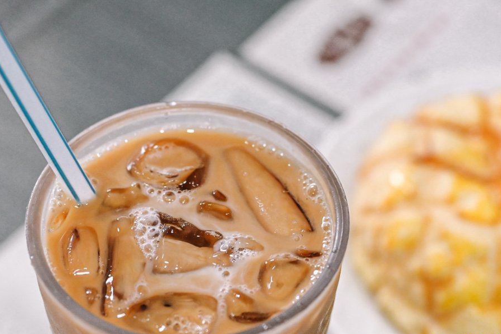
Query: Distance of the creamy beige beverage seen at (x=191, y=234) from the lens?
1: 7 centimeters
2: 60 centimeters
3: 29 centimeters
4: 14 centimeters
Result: 3
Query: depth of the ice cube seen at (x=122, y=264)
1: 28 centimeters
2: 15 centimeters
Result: 1
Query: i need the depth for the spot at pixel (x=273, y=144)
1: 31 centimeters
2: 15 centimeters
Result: 1
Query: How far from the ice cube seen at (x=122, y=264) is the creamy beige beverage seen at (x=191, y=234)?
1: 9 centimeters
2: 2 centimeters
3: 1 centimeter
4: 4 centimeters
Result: 2
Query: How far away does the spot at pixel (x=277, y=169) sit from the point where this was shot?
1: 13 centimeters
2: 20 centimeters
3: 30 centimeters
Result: 3
